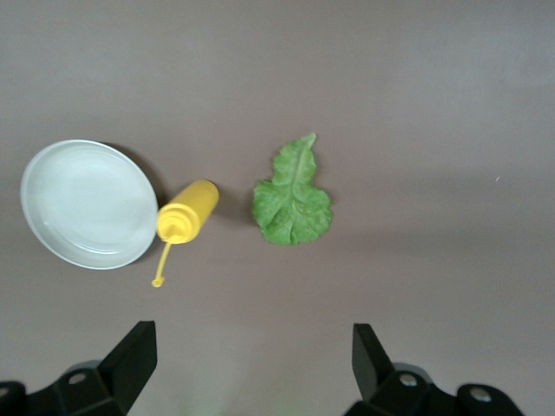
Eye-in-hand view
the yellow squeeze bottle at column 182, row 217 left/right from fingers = Left: 9 cm
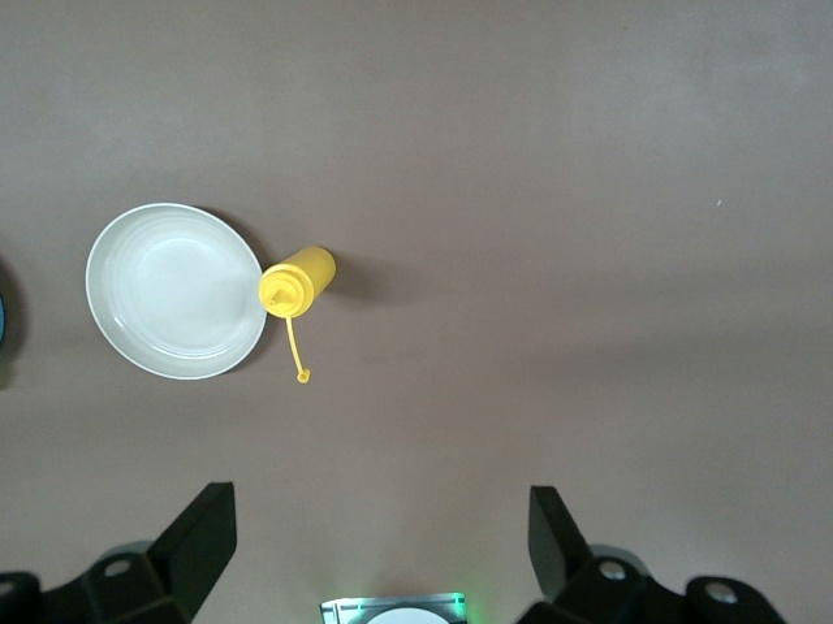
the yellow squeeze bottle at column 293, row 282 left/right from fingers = Left: 9 cm
